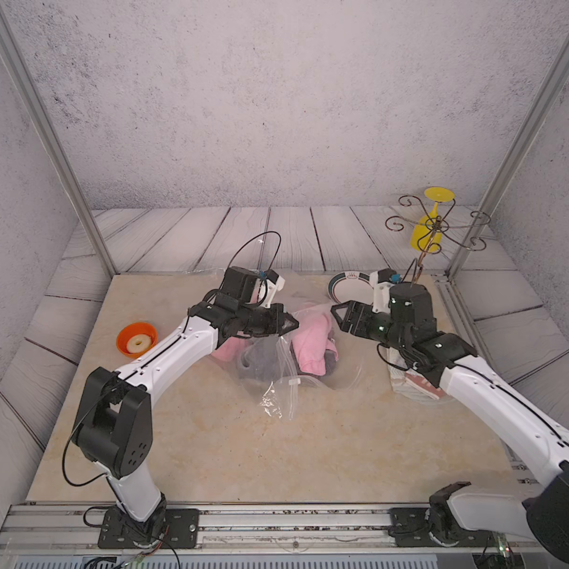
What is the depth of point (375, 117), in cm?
88.9
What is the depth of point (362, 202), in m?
1.070
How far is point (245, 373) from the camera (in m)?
0.868
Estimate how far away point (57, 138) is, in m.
0.906
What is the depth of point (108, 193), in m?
1.039
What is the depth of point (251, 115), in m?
0.886
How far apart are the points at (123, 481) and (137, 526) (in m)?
0.172
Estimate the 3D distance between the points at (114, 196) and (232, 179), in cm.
35.5
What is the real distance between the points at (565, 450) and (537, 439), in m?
0.027
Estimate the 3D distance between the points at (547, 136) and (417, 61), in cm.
36.7
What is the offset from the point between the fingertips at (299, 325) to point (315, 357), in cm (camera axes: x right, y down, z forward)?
4.3, 8.2, 4.5
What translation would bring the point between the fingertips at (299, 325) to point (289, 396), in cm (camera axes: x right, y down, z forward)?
-2.5, 15.9, -1.4
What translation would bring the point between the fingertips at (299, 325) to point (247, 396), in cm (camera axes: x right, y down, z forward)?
-12.2, 16.6, 0.7
